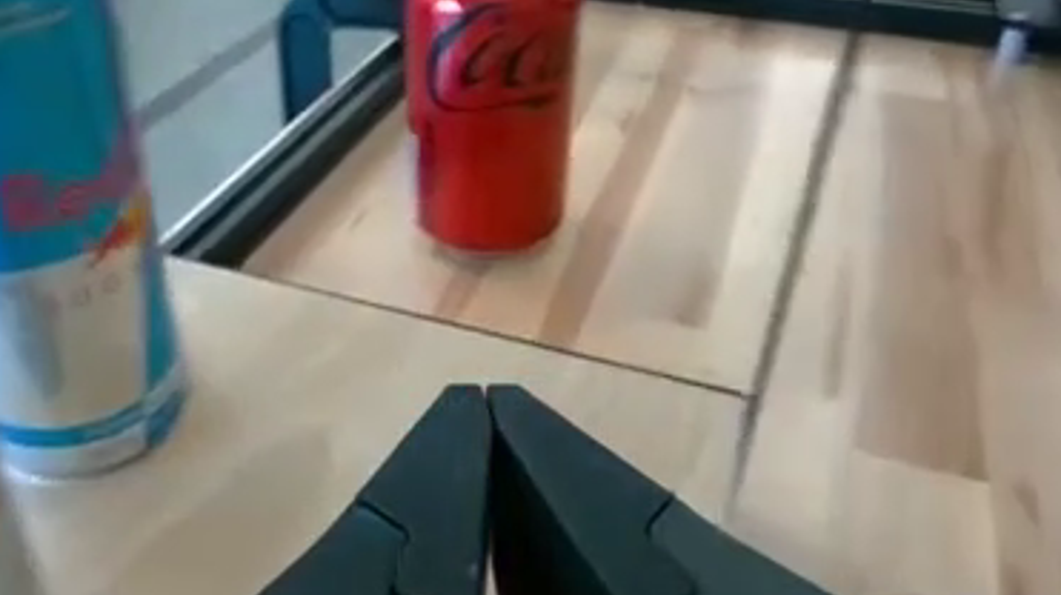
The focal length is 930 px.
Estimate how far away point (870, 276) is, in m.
0.37
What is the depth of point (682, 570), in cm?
6.3
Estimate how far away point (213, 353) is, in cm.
26.9
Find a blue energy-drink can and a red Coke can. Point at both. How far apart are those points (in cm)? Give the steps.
Blue energy-drink can: at (12, 175), depth ~ 18.2 cm
Red Coke can: at (490, 72), depth ~ 33.5 cm
Gap across the image ~ 12.0 cm
Depth gap = 33.5 - 18.2 = 15.3 cm
Total distance = sqrt(gap across the image**2 + depth gap**2) = sqrt(12.0**2 + 15.3**2) = 19.4 cm
